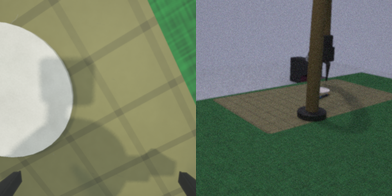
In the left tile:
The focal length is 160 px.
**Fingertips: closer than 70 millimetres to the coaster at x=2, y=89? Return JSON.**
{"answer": false}

